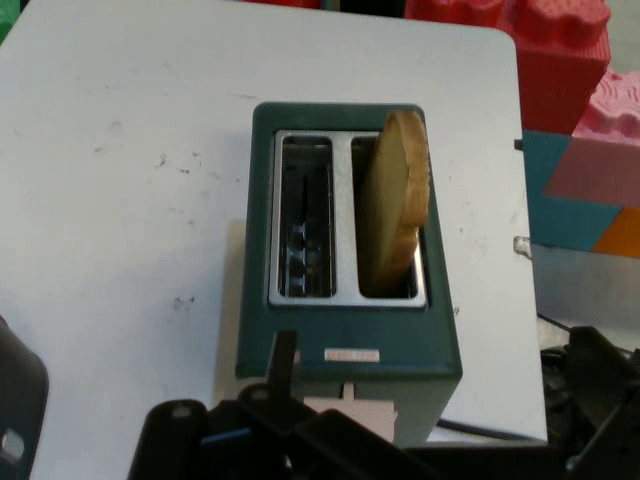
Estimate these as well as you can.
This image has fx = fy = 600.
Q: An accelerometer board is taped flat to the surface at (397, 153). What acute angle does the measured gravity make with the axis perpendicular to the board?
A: 83 degrees
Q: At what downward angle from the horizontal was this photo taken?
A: 56 degrees
